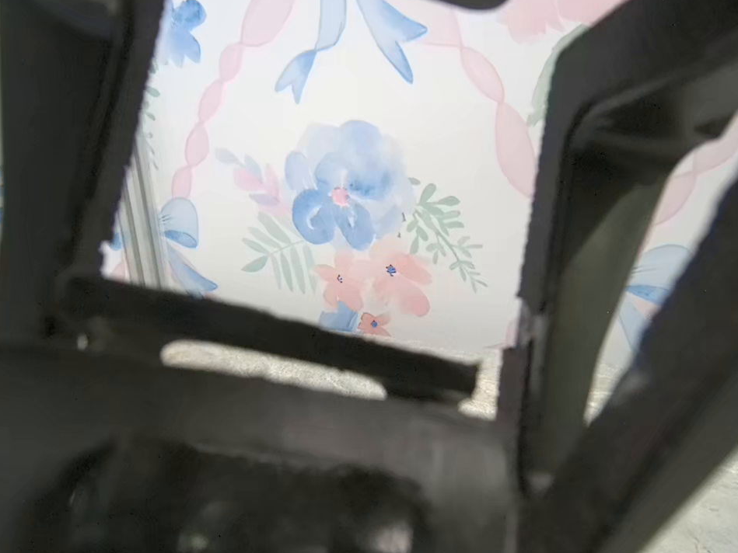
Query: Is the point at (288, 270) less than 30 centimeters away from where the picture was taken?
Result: no
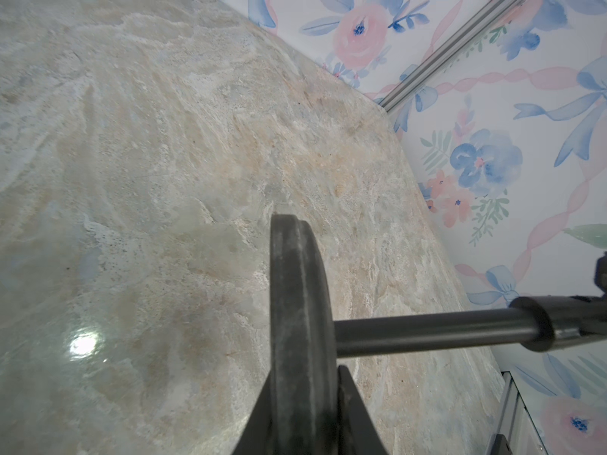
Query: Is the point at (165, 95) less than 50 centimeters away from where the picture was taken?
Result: yes
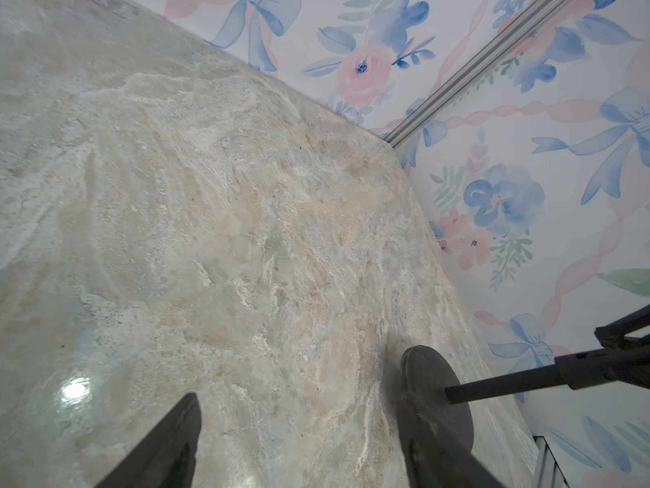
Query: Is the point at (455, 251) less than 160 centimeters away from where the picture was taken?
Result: yes
